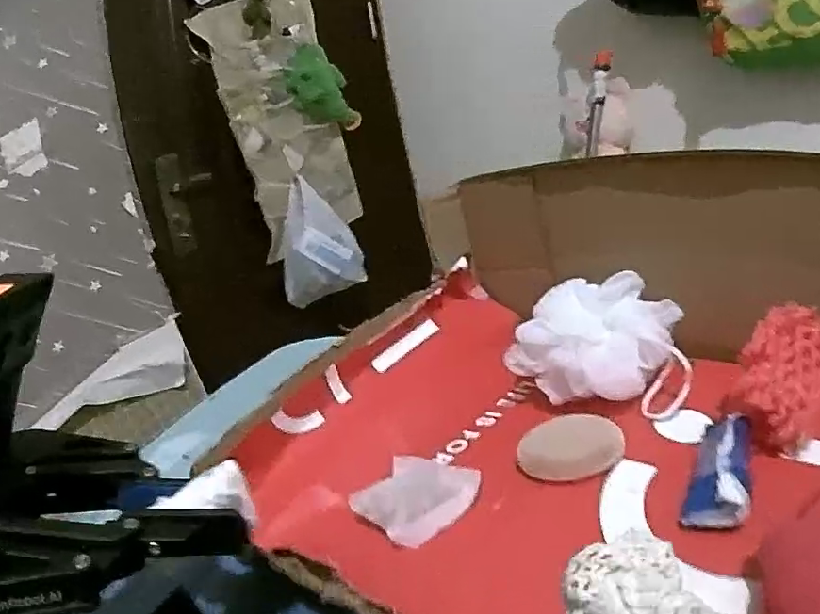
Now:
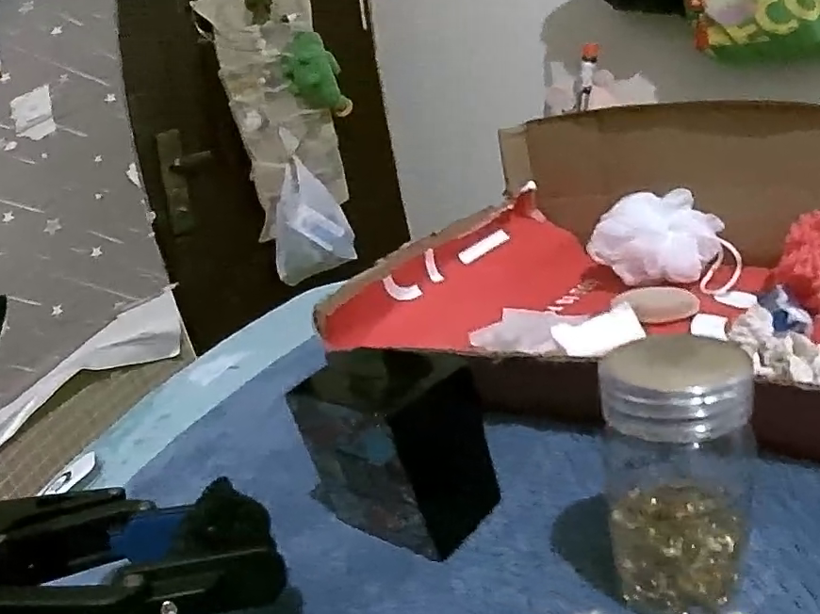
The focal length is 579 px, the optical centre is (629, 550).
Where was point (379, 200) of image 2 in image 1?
[394, 214]
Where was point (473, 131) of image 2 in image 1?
[490, 138]
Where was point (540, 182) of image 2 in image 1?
[475, 255]
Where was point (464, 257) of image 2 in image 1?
[378, 364]
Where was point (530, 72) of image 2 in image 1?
[544, 81]
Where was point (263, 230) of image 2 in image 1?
[270, 251]
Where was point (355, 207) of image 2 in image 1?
[366, 225]
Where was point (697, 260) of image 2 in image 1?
[636, 371]
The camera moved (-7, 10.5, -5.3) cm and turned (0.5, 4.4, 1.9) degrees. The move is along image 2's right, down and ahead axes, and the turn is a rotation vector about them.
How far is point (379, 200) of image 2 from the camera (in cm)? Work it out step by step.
Same point in image 1: (394, 214)
Lens distortion: too large to triangulate
Depth ~ 135.2 cm
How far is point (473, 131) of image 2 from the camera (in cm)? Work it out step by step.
Same point in image 1: (490, 138)
Lens distortion: too large to triangulate
Depth ~ 122.5 cm
